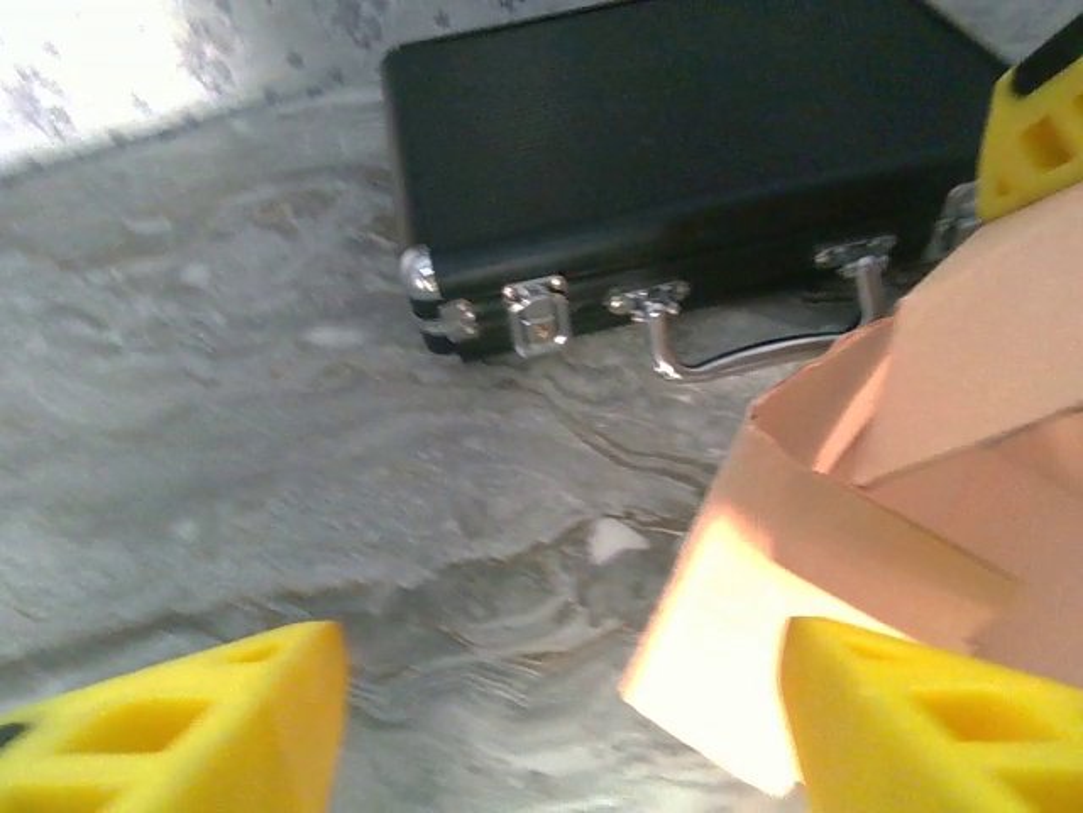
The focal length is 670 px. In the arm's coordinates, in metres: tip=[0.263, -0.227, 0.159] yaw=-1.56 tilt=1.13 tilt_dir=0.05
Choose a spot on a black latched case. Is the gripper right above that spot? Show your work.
Black latched case: pixel (593, 153)
Spot straight below the gripper: (594, 810)
Offset right in the picture ≈ 0.011 m
Offset up in the picture ≈ 0.244 m
Picture right, in the arm's axes = (cos(yaw), sin(yaw)) = (cos(-1.56), sin(-1.56)) = (0.011, -1.000)
Picture up, in the arm's axes = (-sin(yaw), cos(yaw)) = (1.000, 0.011)
Move = offset right * picture right + offset up * picture up = 0.011 * (0.011, -1.000) + 0.244 * (1.000, 0.011) = (0.244, -0.008) m
Goal = tip + move = (0.263, -0.227) + (0.244, -0.008) = (0.507, -0.235) m
Length of the move = sqrt(0.244^2 + (-0.008)^2) = 0.244 m
Lined up (within 0.02 m)? 0.244 >= 0.02, so no
